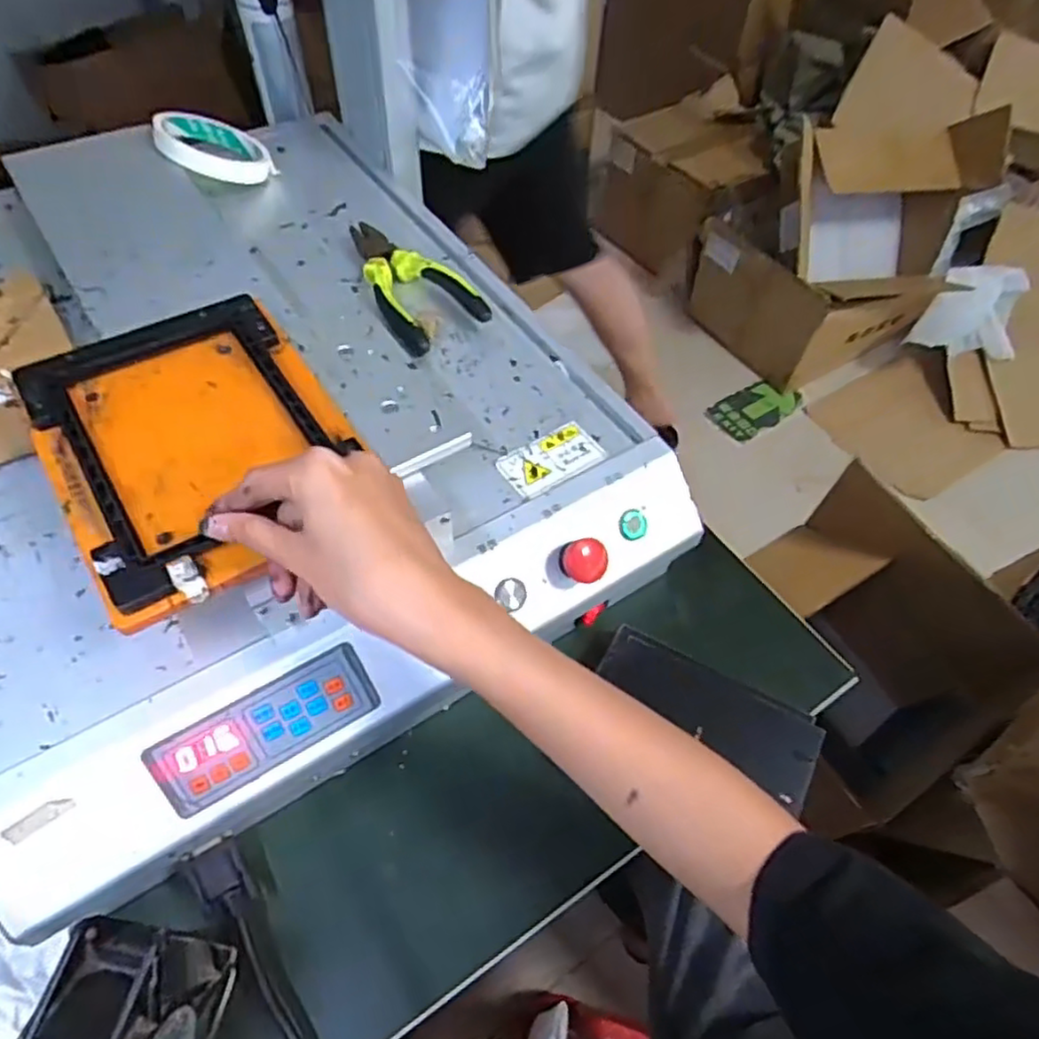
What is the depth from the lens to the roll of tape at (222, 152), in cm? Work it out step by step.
Edge pixels: (151, 129), (277, 171)
True span across the view ≈ 11.6 cm
Span in pixels = √((277 − 151)² + (171 − 129)²) = 133 px
Focal length ≈ 680 px
Distance = focal length × true span / span in pixels = 680 × 11.6 / 133 = 59.3 cm
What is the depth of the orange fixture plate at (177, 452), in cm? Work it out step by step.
Edge pixels: (73, 538), (347, 417)
True span across the view ≈ 16.9 cm
Span in pixels = √((347 − 73)² + (538 − 417)²) = 300 px
Distance = focal length × true span / span in pixels = 680 × 16.9 / 300 = 38.3 cm
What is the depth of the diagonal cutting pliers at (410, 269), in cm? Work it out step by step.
Edge pixels: (357, 222), (426, 353)
True span across the view ≈ 11.6 cm
Span in pixels = √((426 − 357)² + (353 − 222)²) = 148 px
Distance = focal length × true span / span in pixels = 680 × 11.6 / 148 = 53.3 cm
